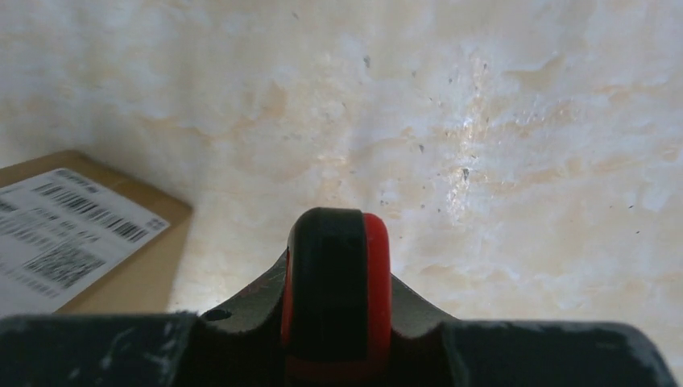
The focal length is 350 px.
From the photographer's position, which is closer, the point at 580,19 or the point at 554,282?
the point at 580,19

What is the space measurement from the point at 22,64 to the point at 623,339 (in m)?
0.305

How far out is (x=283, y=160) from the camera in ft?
0.709

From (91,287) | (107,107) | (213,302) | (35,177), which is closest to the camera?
(91,287)

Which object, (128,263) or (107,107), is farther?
(107,107)

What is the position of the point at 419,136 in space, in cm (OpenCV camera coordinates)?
(4.4, -3.4, 19.9)

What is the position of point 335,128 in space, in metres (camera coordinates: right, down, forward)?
(-0.004, -0.039, 0.203)

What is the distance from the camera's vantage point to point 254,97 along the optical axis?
0.202m

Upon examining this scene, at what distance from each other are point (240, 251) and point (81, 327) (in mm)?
217

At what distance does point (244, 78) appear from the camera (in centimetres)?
19.9

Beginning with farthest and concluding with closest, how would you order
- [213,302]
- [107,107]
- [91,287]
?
[213,302]
[107,107]
[91,287]

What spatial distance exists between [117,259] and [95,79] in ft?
0.375

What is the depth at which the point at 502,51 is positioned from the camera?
0.175 meters

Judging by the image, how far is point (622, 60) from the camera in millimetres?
169

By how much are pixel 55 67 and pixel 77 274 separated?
13.6cm

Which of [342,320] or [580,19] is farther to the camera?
[580,19]

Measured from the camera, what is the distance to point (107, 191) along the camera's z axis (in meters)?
0.213

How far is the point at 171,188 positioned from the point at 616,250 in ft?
0.942

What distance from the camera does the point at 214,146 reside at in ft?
0.717

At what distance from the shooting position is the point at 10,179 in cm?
18.7

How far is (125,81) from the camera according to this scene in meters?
0.209

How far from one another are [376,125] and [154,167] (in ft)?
0.491

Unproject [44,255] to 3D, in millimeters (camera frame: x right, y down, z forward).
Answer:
(-141, 28, 163)
